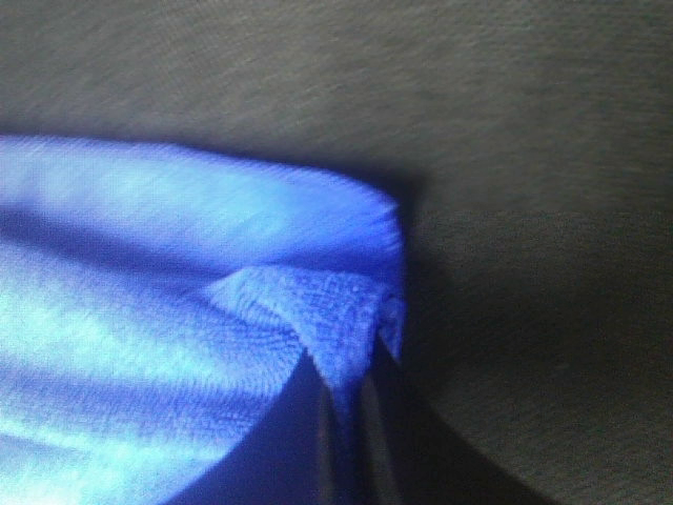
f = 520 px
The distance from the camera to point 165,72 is 164 mm.
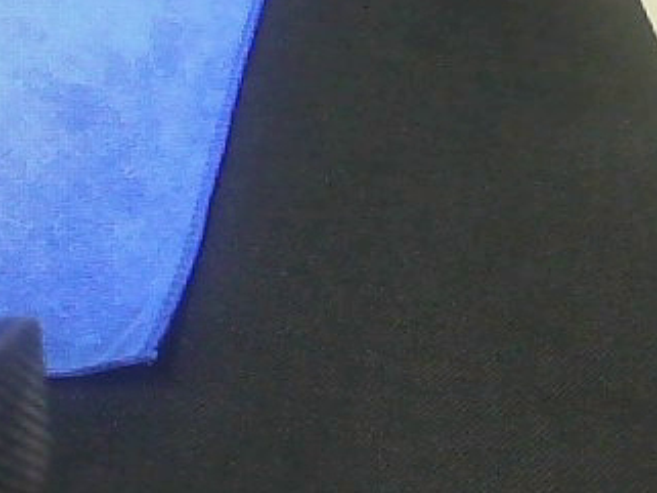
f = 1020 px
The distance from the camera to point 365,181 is 441 mm.
